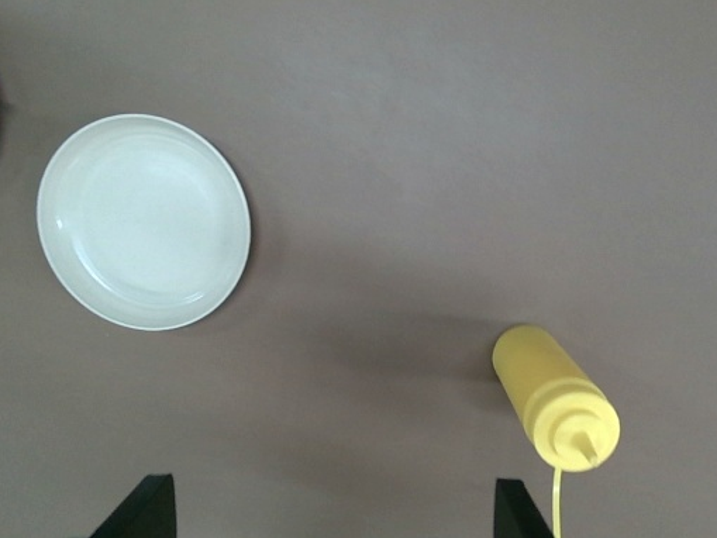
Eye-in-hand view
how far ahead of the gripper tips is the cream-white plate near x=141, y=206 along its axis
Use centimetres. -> about 36.8 centimetres
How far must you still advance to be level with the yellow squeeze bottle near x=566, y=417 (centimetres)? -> about 20.7 centimetres
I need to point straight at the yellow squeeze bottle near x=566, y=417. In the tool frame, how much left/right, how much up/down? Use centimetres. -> right: 14.6 centimetres / down: 5.1 centimetres
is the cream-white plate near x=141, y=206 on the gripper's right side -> no
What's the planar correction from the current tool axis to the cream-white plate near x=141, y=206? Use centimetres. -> left: 20.8 centimetres / up: 10.1 centimetres
